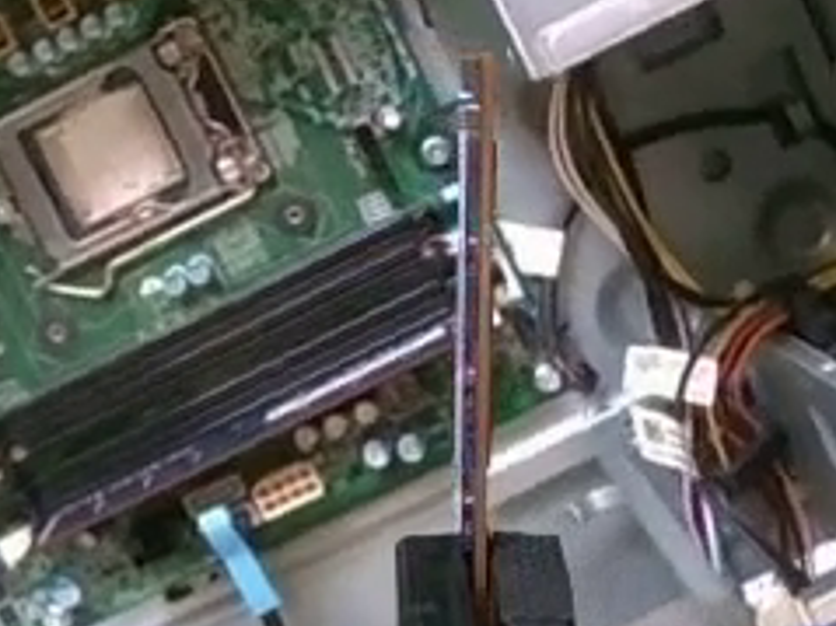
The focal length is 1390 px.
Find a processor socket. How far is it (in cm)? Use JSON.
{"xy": [138, 145], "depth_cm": 38.4}
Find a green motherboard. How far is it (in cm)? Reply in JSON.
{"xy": [29, 75], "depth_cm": 38.5}
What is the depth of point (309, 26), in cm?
38.6
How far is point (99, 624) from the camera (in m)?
0.41
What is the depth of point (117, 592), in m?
0.40
